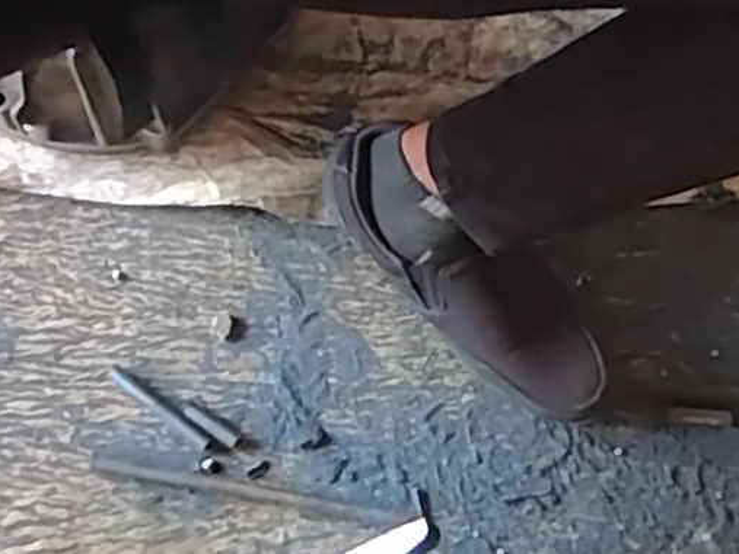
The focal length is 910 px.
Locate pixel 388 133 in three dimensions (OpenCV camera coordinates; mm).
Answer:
(13, -101, 637)

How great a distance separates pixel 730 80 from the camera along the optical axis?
1.497 ft

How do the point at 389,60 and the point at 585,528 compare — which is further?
the point at 389,60

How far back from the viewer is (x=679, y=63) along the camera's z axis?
469 millimetres

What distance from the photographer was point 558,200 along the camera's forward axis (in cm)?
53.6

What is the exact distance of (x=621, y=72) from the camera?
492 mm

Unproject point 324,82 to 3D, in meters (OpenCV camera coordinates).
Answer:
(-0.038, -0.162, 0.753)

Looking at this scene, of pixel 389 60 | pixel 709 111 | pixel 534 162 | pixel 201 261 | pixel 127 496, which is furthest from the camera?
pixel 389 60

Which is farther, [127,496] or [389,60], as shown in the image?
[389,60]

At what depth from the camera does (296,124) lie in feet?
2.430

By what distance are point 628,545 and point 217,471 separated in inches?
11.45

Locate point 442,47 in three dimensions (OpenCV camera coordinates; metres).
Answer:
(0.061, -0.194, 0.770)

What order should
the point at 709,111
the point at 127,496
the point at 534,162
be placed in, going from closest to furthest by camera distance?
the point at 709,111 < the point at 534,162 < the point at 127,496

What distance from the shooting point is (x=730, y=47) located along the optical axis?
0.448 metres

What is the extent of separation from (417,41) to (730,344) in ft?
1.147

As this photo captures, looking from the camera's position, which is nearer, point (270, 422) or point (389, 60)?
point (270, 422)

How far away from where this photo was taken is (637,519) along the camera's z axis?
0.647 meters

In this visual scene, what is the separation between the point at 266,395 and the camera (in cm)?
65.8

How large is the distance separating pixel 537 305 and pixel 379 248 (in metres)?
0.119

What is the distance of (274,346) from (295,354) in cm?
1.7

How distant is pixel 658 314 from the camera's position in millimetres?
704

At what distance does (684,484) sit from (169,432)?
369 mm

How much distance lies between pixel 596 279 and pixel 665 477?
0.154 m
